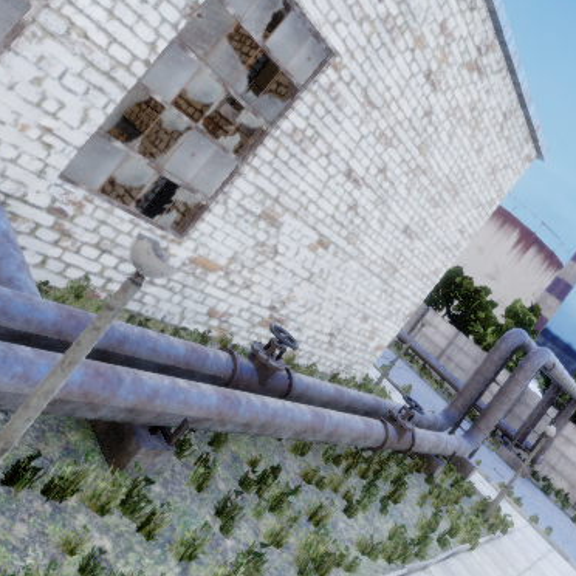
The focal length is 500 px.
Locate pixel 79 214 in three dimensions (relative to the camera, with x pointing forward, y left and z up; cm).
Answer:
(921, 358, 136)

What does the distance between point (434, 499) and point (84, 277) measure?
9953 mm

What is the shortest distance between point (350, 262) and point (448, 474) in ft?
23.2

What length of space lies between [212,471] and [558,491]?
2657 cm

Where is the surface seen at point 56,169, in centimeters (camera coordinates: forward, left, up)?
(852, 372, 200)

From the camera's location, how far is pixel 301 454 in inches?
416

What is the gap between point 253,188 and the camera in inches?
429

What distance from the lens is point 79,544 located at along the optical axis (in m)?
5.50

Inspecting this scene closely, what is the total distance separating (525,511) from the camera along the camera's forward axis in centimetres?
1969

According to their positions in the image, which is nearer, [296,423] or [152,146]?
[296,423]

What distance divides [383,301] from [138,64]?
11.1 meters

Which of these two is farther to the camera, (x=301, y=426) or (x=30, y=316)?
(x=301, y=426)

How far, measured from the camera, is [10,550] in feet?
17.0

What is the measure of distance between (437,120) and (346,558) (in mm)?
10479

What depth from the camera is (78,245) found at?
9561 millimetres

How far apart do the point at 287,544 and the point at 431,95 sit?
10.5m

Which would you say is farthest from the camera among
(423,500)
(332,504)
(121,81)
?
(423,500)

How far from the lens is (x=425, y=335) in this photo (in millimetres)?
36203

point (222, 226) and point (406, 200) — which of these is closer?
point (222, 226)

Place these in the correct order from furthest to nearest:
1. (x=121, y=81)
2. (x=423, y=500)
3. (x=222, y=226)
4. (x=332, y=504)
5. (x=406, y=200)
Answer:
(x=406, y=200), (x=423, y=500), (x=222, y=226), (x=332, y=504), (x=121, y=81)

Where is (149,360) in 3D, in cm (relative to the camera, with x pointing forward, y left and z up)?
(729, 182, -91)

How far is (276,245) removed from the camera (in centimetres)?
1236

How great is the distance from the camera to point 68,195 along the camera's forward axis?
8.90 meters
